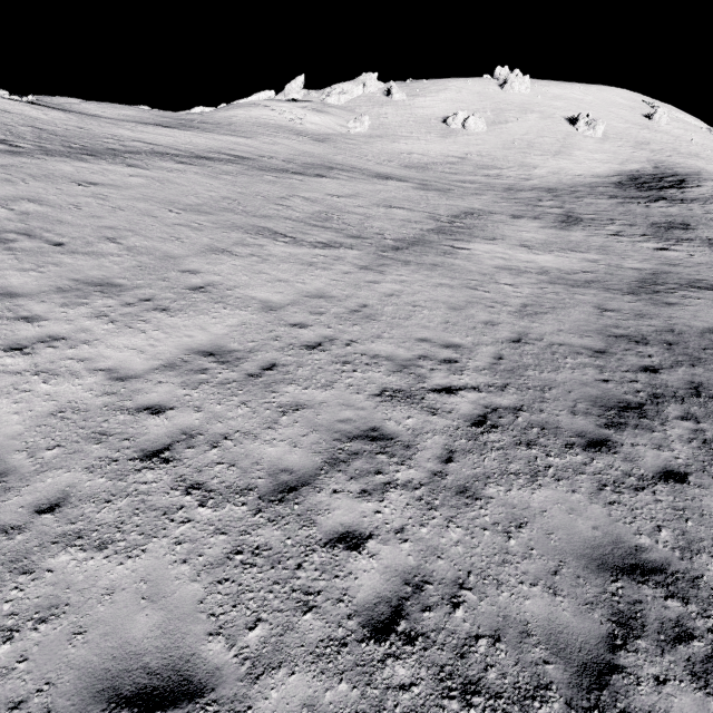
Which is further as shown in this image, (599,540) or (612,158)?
(612,158)

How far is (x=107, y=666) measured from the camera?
3477mm

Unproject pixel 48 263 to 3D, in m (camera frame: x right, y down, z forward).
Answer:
(-8.38, -2.53, 9.70)

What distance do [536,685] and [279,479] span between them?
3.84m

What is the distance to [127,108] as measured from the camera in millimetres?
45375

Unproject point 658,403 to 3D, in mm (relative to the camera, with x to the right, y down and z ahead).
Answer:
(6834, 1070, 8055)

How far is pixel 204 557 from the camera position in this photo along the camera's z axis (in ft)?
14.5

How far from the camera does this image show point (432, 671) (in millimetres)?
3713

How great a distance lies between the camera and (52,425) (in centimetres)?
580

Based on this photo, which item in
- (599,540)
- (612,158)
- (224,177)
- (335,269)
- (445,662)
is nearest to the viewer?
(445,662)

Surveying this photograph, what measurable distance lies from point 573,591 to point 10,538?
6962 mm

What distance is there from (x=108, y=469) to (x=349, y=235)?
13.6 metres

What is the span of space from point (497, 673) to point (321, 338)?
6.93 meters

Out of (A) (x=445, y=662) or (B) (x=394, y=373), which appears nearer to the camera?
(A) (x=445, y=662)

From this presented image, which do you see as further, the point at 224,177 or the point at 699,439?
the point at 224,177

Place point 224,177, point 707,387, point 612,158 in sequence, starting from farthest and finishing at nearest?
point 612,158, point 224,177, point 707,387

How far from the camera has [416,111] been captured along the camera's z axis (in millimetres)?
71688

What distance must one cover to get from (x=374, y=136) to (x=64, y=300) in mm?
62417

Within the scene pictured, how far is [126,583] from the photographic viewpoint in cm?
408

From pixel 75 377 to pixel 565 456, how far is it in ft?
30.2

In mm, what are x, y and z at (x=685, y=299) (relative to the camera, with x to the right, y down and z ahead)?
(12950, -2257, 14023)

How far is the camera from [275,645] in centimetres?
377

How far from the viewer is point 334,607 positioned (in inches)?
163
